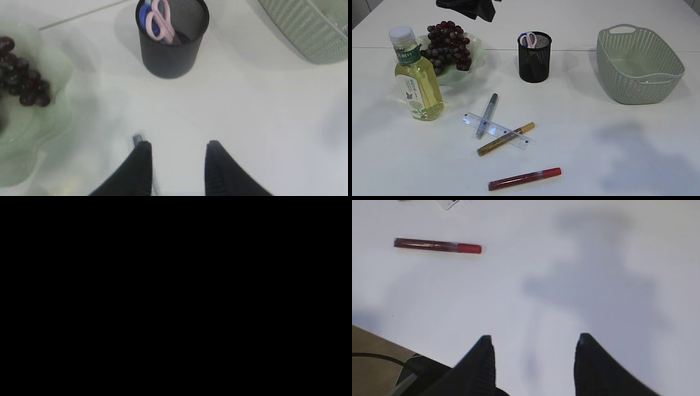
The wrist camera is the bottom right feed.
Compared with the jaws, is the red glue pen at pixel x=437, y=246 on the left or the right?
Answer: Hmm, left.
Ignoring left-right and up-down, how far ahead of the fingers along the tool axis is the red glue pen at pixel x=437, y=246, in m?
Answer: About 0.304 m, forward only.
